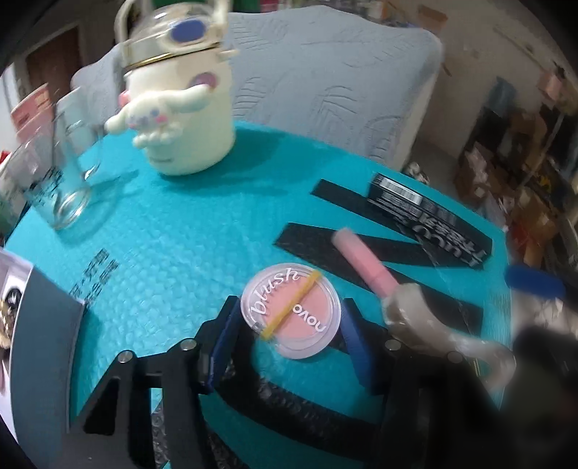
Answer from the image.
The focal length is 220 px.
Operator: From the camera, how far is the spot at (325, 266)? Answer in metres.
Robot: ~0.144 metres
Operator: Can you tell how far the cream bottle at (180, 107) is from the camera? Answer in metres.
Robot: ~0.119 metres
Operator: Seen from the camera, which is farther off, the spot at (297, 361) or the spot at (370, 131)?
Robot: The spot at (370, 131)
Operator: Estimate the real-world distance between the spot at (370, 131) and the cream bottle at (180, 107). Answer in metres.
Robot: ~0.257 metres
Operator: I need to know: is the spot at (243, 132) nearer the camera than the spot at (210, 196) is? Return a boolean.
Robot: False
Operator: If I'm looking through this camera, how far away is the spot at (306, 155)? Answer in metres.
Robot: ~0.221 metres
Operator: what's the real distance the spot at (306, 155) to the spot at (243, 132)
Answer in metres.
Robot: ~0.089 metres
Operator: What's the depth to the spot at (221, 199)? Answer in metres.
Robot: ~0.177 metres
